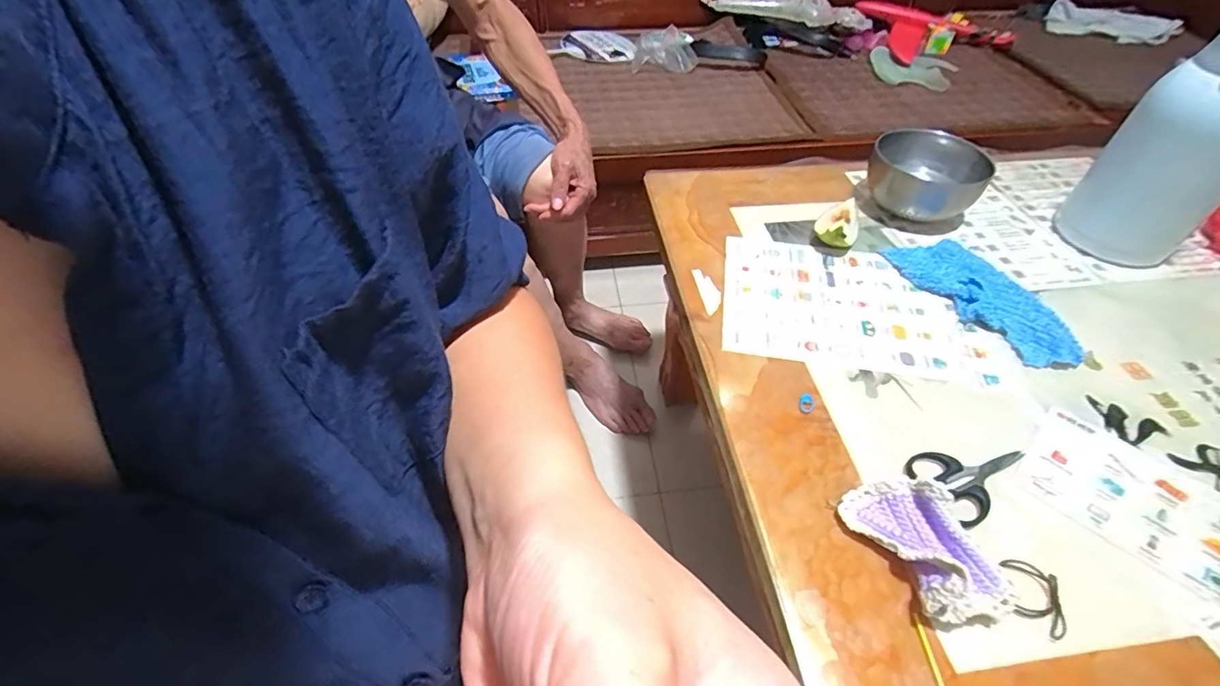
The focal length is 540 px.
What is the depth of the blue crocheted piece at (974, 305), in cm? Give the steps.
Opposite edges: (900, 246), (1075, 367)
Physical size ≈ 25.6 cm
Apparent size = √((1075 − 900)² + (367 − 246)²) = 213 px
Depth = focal length × physical size ÷ apparent size = 540 × 25.6 ÷ 213 = 64.9 cm
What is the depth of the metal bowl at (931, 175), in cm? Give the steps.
Opposite edges: (867, 173), (995, 173)
Physical size ≈ 18.1 cm
Apparent size = 995 − 867 = 128 px
Depth = focal length × physical size ÷ apparent size = 540 × 18.1 ÷ 128 = 76.4 cm
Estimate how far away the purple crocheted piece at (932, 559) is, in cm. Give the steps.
Opposite edges: (873, 482), (997, 620)
Physical size ≈ 14.8 cm
Apparent size = √((997 − 873)² + (620 − 482)²) = 186 px
Depth = focal length × physical size ÷ apparent size = 540 × 14.8 ÷ 186 = 43.0 cm
